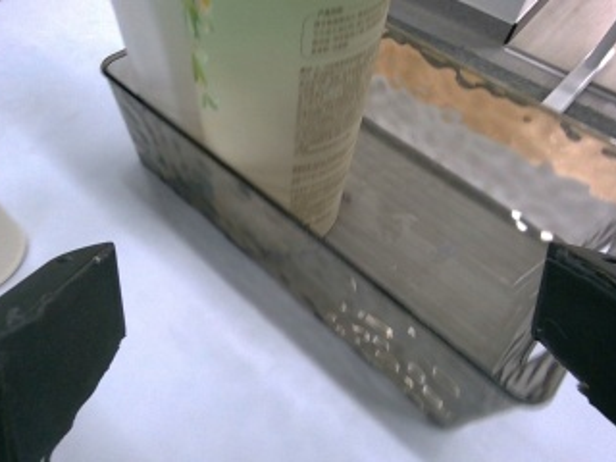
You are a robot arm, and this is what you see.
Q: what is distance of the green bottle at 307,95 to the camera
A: 15.3 cm
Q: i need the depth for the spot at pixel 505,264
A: 26.5 cm
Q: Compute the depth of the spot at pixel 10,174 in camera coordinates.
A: 27.4 cm
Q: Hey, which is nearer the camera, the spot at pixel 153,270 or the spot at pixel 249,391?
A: The spot at pixel 249,391
